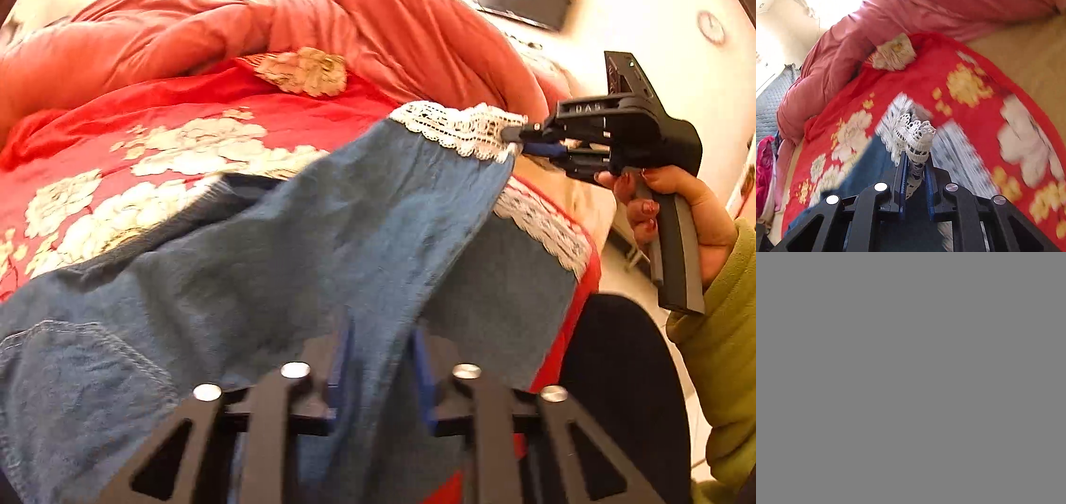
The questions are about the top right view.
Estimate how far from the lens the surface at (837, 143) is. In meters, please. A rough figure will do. 0.43
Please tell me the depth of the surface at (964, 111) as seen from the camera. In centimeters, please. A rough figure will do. 22
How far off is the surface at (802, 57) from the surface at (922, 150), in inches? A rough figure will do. 120
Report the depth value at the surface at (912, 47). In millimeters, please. 380
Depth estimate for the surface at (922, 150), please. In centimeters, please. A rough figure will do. 11
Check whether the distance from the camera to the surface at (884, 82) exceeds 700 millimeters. No.
